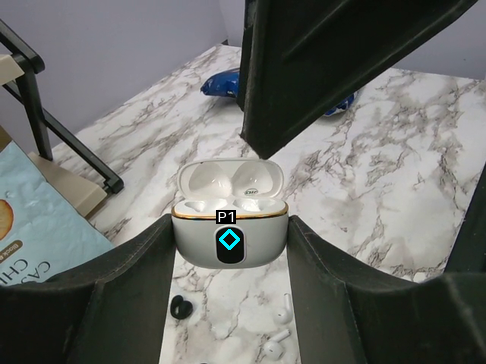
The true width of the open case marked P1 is 5.1 cm.
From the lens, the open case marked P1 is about 12.8 cm away.
